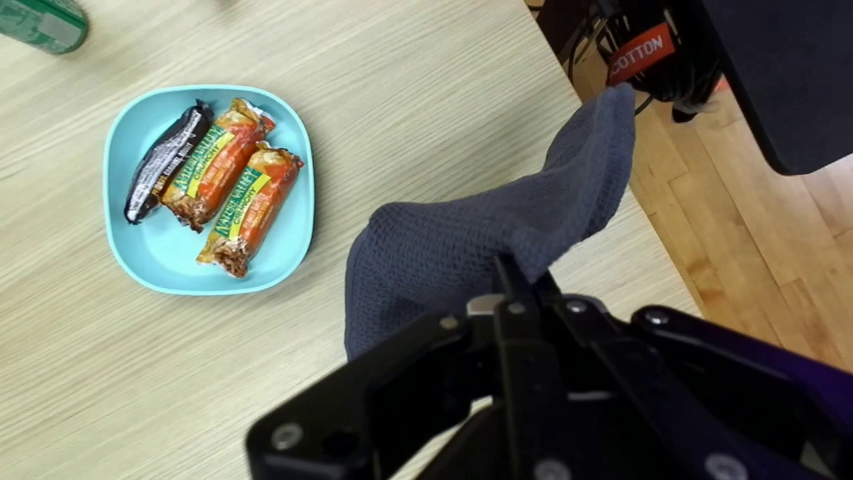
If the red tag seen at <642, 53> and the dark bar traded places in a tray, with the dark bar moving to where the red tag seen at <642, 53> is, which way in the image would the dark bar move, left or right?
Right
If sunlight bounced off a mirror at the dark bar and landed on the red tag seen at <642, 53>, which way in the frame would the reflected light travel, left or right?
Right
If a horizontal line sweeps up the photo from its bottom edge, which would it touch first, the dark bar or the red tag seen at <642, 53>?
The dark bar
